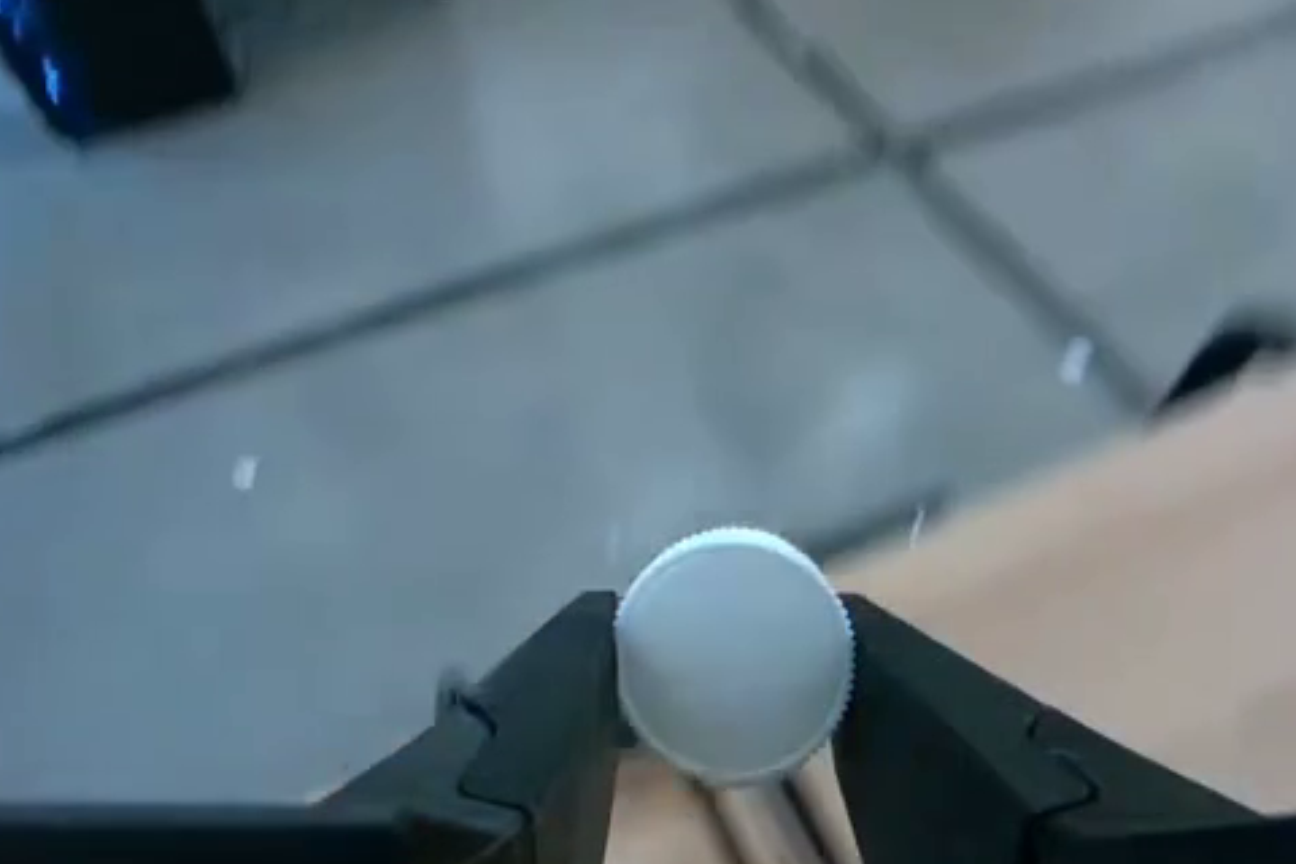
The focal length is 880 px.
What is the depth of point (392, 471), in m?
1.636
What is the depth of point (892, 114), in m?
2.177
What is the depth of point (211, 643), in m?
1.459
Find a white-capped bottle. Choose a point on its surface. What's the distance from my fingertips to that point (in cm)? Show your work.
Where the fingertips would meet: pixel (737, 638), depth ≈ 11.0 cm
White-capped bottle: pixel (733, 654), depth ≈ 9.8 cm
Forward = object depth − fingertip depth = 9.8 − 11.0 = -1.2 cm
Right of the fingertips ≈ -0.2 cm
Down from the fingertips ≈ 0.0 cm
Straight-line distance = √(forward² + right² + down²) = √((-1.2)² + (-0.2)² + 0.0²) = 1.2 cm
